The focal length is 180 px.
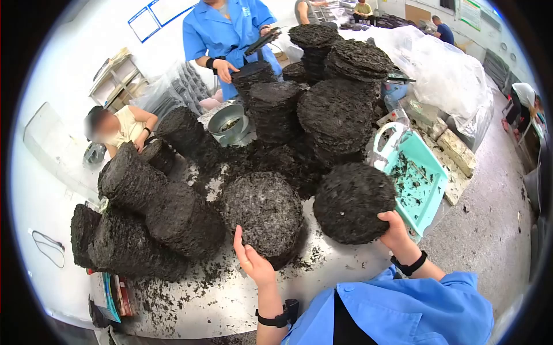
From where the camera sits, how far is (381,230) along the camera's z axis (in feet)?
1.116

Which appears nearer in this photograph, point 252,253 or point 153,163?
point 252,253

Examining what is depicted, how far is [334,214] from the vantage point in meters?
0.413

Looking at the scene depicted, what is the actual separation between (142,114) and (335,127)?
1.344 metres

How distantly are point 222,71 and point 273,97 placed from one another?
39.2cm

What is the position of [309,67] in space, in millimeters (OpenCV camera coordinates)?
(125, -521, 710)

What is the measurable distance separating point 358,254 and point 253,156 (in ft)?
1.711

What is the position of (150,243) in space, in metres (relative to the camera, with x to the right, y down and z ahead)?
(-0.438, 0.217, 0.438)

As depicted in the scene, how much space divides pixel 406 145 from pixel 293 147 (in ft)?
1.444

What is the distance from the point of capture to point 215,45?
2.399 feet

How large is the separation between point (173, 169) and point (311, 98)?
83.3 cm

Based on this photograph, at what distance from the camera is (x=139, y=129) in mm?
958

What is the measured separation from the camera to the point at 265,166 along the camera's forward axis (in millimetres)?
639

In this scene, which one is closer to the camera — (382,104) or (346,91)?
(346,91)

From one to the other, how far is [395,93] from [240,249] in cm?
82.8

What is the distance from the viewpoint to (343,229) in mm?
391

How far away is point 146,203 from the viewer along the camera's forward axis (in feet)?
1.534

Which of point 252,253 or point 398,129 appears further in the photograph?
point 398,129

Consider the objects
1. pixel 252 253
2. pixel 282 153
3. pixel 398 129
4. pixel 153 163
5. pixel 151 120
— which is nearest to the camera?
pixel 252 253

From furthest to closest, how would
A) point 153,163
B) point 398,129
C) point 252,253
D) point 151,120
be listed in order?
1. point 151,120
2. point 153,163
3. point 398,129
4. point 252,253

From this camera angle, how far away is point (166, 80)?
1482 mm

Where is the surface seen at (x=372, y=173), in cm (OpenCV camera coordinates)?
(21.5, -1.3, 38.6)

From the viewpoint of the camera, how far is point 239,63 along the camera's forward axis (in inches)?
33.19
